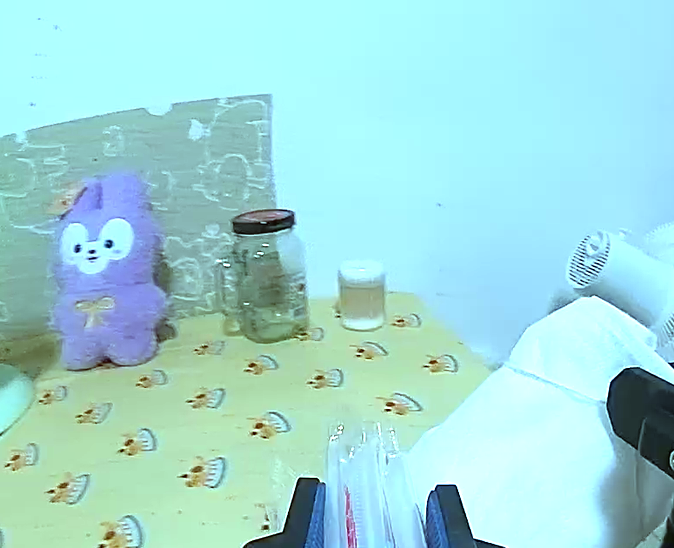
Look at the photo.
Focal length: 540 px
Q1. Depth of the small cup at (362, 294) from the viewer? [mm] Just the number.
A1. 620

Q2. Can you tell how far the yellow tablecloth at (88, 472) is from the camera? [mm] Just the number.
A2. 388

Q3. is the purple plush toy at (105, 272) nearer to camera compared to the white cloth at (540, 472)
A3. no

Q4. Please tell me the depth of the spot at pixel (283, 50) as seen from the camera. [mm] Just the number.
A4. 637

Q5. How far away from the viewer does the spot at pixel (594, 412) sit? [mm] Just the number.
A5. 132

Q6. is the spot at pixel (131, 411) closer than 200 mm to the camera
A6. no

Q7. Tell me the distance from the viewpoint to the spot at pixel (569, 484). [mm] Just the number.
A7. 127

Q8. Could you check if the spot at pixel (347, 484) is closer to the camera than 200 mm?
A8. yes

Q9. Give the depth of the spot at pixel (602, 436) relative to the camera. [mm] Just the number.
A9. 129

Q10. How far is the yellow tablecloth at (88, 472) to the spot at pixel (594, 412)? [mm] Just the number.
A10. 399

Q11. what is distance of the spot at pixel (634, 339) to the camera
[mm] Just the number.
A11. 134

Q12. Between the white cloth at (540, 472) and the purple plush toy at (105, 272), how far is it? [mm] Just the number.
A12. 528

